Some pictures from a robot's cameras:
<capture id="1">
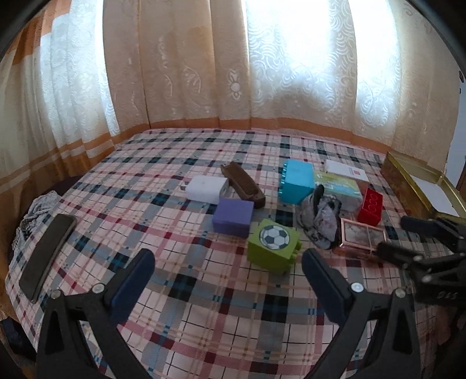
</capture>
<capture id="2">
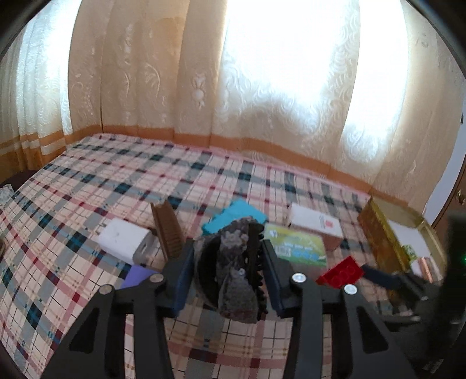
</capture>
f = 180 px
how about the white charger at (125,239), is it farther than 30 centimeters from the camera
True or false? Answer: False.
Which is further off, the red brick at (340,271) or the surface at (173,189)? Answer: The surface at (173,189).
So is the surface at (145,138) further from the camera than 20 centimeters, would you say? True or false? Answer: True.
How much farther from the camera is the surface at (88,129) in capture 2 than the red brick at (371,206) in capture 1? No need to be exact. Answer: 18 centimeters.
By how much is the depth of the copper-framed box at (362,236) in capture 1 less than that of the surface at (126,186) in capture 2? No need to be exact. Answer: 8 centimeters.
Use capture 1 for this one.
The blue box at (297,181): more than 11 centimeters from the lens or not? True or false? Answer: True.
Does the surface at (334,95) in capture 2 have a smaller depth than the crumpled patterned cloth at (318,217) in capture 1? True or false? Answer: False.
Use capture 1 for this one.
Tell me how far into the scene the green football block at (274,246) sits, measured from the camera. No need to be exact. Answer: 14 centimeters.
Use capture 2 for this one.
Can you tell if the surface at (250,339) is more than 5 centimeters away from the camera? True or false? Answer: True.
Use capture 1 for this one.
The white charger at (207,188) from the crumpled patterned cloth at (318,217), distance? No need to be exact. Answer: 13 centimeters.
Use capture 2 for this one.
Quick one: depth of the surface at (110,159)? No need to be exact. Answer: 29 centimeters.
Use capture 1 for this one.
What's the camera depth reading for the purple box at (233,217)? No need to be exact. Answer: 18 centimeters.
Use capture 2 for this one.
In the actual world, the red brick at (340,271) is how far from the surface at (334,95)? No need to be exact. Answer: 30 centimeters.
